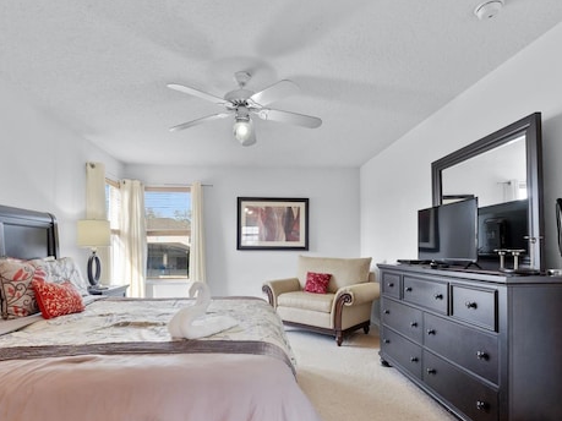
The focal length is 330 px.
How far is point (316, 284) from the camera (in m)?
4.598
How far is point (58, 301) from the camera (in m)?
2.029
